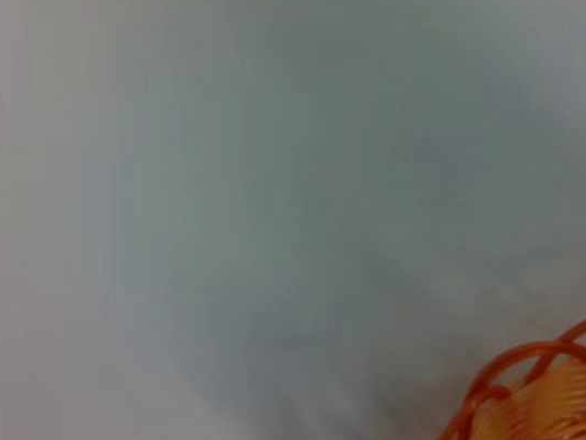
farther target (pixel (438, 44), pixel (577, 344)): Pixel (438, 44)
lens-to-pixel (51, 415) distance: 8 inches
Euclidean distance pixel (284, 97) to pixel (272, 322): 3 inches
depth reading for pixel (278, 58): 10 inches
